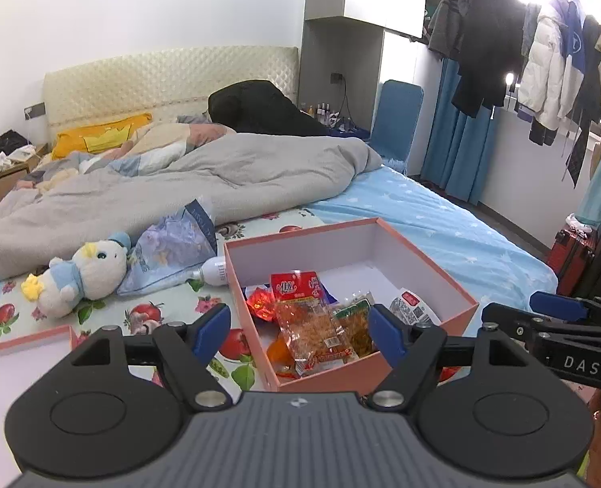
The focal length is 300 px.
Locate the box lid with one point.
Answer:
(24,349)

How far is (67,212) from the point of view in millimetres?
626

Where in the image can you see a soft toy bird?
(82, 276)

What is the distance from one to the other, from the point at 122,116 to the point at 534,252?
301.8cm

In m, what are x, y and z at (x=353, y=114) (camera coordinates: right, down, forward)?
(0.404, -0.991, 2.129)

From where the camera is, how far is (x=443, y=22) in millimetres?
1150

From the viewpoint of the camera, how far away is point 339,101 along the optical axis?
2162 mm

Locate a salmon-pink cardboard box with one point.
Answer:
[381,361]

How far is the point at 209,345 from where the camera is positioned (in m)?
0.111

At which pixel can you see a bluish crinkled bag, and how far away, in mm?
[172, 248], 580 mm

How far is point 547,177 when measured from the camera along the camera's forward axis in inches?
63.46

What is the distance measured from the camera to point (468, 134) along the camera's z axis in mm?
2013

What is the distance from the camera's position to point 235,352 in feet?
1.523

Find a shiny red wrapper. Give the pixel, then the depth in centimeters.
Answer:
[261,303], 50.1 centimeters

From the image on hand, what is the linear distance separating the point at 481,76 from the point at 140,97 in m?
1.979

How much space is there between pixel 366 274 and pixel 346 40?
81.54 inches

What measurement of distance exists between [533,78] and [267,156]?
116.6 cm

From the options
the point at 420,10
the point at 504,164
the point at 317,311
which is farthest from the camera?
the point at 504,164

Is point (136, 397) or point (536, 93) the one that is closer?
point (136, 397)

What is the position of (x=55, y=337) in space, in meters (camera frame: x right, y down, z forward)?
(-0.449, 0.175, 0.394)

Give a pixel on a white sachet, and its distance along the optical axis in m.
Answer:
(411, 307), 0.487 m

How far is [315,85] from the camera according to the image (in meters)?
2.085

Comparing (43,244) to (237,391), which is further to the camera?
(43,244)
